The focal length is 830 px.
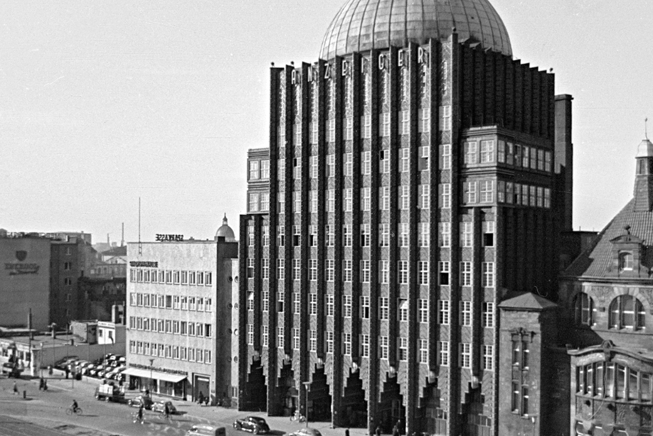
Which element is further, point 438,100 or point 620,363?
point 438,100

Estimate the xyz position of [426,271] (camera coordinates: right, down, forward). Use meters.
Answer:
(9.59, 5.06, 79.87)

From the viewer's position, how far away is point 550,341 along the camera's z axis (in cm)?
7226

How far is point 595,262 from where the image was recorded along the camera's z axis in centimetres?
7402

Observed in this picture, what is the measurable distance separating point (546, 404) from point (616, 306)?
33.9 feet

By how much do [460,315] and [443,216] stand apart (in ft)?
30.8

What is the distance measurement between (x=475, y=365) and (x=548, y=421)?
25.9 feet

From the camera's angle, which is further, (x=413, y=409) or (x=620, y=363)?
(x=413, y=409)

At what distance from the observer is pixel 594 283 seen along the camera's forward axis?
73.1m

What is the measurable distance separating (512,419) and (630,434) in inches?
398

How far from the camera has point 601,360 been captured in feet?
225

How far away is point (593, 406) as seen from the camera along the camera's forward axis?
226ft

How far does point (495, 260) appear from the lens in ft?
246

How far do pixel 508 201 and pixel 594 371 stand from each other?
17.0 m

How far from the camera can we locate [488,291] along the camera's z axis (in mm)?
75675

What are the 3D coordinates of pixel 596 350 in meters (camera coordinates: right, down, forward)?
(22.03, 10.80, 68.60)

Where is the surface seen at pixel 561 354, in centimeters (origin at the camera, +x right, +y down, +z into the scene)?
(2003, 1156, 7162)

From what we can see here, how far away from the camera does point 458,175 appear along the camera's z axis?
78342 millimetres

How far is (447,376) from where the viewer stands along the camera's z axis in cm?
7754

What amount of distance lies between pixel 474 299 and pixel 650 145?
2115 centimetres
